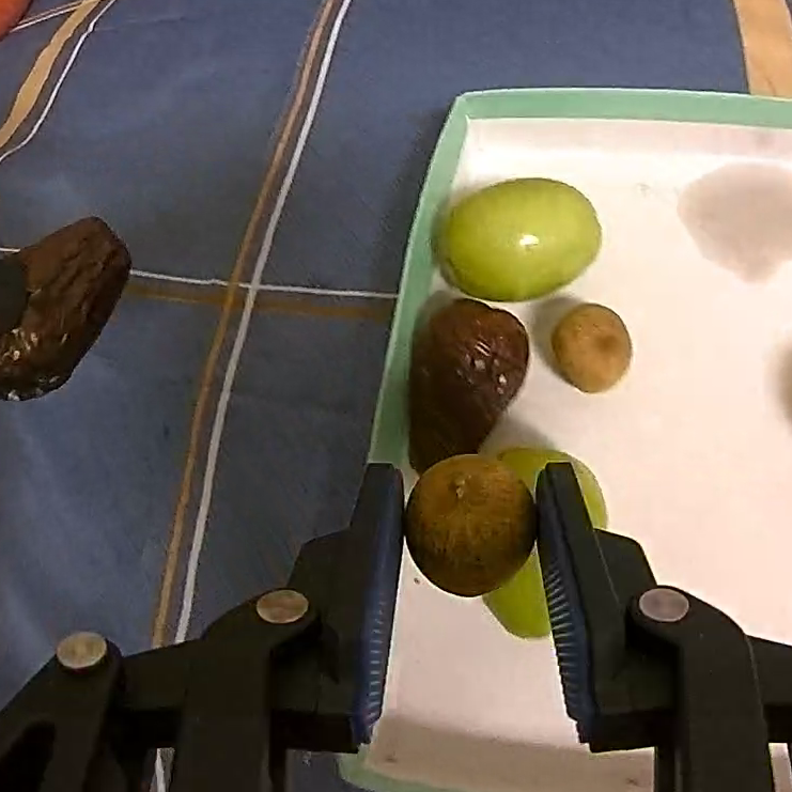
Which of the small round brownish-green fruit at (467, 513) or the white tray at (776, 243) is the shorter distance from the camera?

the small round brownish-green fruit

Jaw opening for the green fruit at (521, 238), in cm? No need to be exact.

5 cm

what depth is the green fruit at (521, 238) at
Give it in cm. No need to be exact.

20 cm

